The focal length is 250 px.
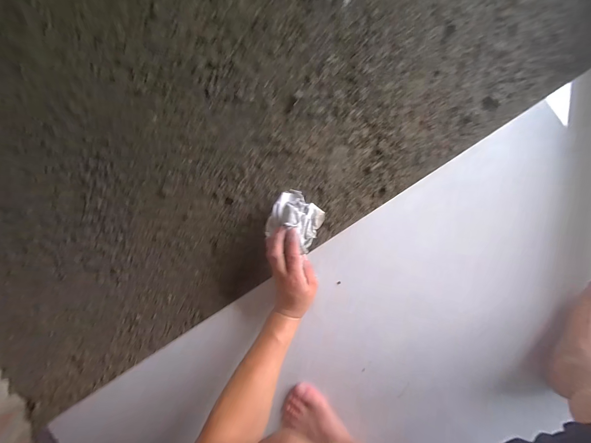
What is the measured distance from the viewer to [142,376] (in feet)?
1.679

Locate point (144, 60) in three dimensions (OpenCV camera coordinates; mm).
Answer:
(-308, -329, 515)

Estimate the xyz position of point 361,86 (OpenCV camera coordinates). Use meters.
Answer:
(0.133, -0.271, 0.508)

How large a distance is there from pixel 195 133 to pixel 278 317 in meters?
0.392

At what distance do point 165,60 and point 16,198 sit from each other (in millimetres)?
405

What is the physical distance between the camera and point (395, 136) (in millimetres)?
508

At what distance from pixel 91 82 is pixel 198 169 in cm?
28.7

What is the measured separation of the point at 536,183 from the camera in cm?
48.0

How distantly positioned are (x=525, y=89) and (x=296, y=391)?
0.753 meters

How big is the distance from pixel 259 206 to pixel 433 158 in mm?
361

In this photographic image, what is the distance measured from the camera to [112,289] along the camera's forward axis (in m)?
0.508

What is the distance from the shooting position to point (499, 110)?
19.60 inches

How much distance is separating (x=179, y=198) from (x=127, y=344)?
0.314m

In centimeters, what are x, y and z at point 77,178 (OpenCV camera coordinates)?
(-43.8, -8.6, 50.8)

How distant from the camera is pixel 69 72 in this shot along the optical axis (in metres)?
0.513

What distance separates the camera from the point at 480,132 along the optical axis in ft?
1.643

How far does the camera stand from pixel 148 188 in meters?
0.510

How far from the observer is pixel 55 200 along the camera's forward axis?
50.3 cm
